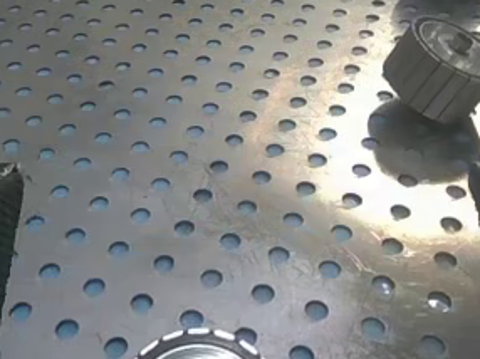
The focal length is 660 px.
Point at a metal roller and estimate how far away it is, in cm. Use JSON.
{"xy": [440, 69], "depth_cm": 22.1}
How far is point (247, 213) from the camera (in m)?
0.205
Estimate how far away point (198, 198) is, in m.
0.211
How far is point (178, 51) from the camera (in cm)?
27.6
